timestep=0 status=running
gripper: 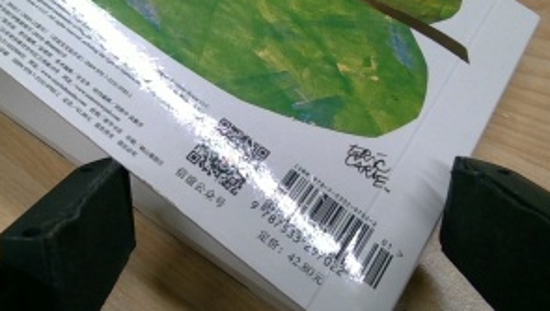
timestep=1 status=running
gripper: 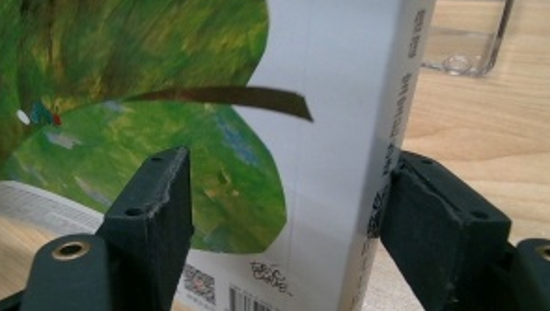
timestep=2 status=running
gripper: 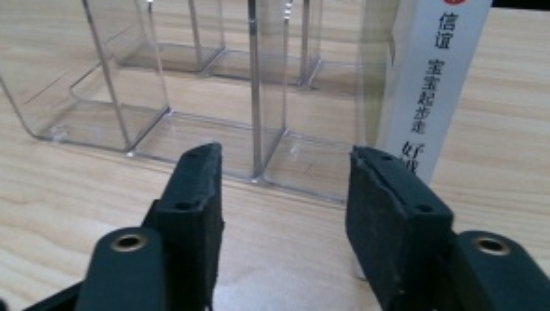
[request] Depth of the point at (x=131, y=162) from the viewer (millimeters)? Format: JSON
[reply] {"result_mm": 236}
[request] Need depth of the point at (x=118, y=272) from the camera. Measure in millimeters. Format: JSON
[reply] {"result_mm": 63}
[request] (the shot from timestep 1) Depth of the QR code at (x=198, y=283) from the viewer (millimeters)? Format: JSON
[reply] {"result_mm": 134}
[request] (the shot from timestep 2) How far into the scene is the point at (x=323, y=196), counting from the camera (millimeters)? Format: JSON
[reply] {"result_mm": 212}
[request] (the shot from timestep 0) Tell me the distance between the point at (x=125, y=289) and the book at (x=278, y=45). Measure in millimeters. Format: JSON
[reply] {"result_mm": 79}
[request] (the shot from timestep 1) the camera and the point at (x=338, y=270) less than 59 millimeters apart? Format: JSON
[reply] {"result": false}
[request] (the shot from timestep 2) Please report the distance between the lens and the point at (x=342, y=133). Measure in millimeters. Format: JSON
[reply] {"result_mm": 251}
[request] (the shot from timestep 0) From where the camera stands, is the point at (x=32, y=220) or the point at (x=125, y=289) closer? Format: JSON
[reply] {"result": "point at (x=32, y=220)"}
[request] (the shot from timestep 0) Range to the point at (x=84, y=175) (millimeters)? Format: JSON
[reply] {"result_mm": 77}
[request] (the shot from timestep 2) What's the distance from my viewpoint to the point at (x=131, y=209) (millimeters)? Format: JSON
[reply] {"result_mm": 208}
